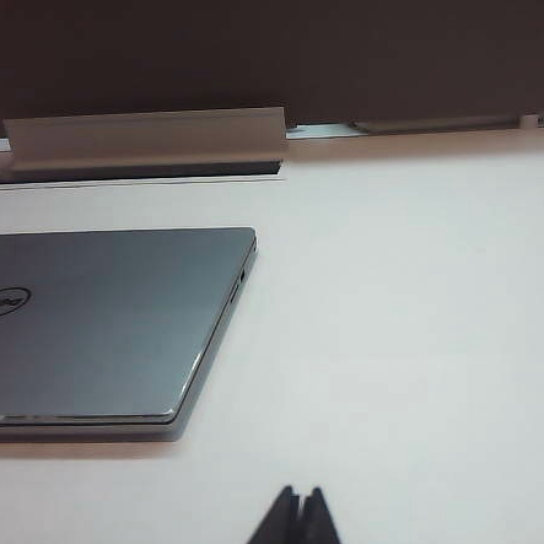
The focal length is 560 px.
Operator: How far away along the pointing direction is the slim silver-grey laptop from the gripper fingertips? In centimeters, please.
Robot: around 23.1 cm
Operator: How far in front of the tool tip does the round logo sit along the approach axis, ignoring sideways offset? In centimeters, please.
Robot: around 27.0 cm
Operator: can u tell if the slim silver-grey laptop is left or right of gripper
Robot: left
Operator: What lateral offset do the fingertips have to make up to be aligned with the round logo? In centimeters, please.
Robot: left by 24.8 cm
